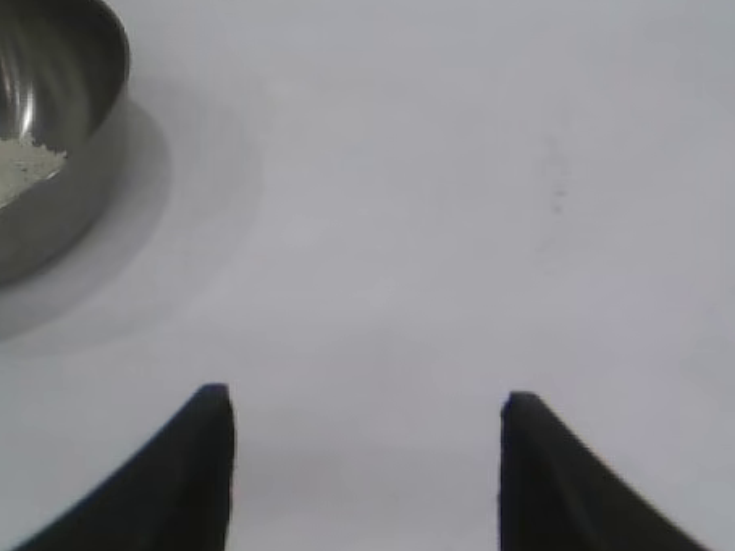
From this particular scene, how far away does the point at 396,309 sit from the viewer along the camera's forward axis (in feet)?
1.376

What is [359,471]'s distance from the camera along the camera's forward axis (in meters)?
0.366

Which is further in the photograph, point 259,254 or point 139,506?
point 259,254

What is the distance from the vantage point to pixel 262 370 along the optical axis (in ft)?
1.319

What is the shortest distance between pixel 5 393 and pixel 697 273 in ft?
1.130

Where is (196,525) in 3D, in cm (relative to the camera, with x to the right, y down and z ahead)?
(-2.0, 2.9, 9.9)

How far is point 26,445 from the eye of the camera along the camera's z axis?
38.6cm

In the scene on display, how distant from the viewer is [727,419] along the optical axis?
0.371 m

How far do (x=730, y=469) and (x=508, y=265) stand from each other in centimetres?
14.0

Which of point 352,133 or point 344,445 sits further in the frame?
point 352,133

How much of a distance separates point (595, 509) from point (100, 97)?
442 millimetres

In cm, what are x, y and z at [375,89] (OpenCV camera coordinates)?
(0.5, -12.0, 53.0)

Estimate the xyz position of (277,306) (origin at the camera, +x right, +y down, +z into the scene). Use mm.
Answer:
(-46, 16, 426)

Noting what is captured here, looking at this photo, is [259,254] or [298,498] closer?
[298,498]

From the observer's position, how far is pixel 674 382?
1.259ft

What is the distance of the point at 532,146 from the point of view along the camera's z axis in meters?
0.487

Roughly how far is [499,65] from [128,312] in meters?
0.283

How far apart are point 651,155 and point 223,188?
0.816 feet

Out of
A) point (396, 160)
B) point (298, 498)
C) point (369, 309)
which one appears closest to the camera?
point (298, 498)

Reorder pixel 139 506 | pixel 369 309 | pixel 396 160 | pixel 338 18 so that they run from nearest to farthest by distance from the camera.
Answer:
pixel 139 506, pixel 369 309, pixel 396 160, pixel 338 18

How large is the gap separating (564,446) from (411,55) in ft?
1.567

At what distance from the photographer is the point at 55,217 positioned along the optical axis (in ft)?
1.339

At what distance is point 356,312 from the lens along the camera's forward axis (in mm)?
419
